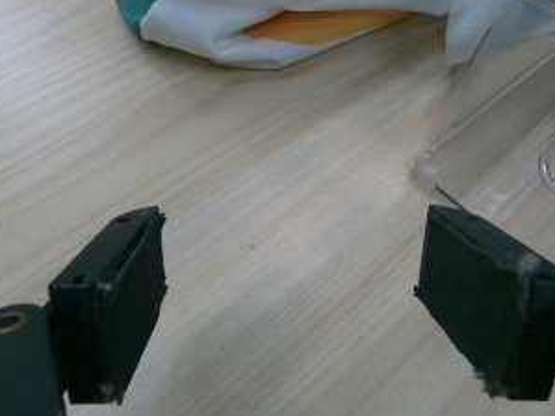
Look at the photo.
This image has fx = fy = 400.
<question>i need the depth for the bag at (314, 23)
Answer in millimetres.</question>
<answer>187mm</answer>
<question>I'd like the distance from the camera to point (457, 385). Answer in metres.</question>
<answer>0.125m</answer>
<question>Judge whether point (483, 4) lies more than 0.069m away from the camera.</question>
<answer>Yes</answer>
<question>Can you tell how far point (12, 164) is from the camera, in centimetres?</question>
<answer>15.4cm</answer>
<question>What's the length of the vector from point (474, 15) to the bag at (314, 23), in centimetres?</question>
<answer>6.7cm</answer>
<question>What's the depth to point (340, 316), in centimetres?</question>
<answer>13.3cm</answer>
